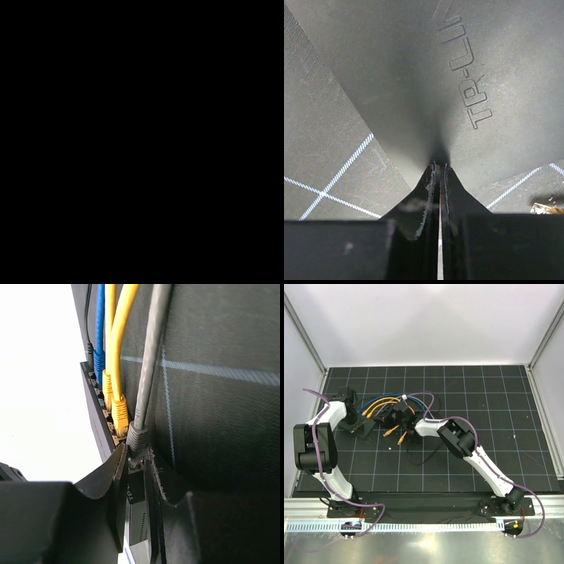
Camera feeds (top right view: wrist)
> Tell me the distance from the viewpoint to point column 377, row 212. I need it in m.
roughly 0.213 meters
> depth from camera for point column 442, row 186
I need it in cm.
roughly 11.3 centimeters
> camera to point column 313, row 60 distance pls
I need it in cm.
roughly 14.1 centimeters
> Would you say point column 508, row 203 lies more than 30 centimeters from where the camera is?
no
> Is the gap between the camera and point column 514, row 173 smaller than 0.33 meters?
yes
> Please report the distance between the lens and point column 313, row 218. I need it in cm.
roughly 21.3 centimeters
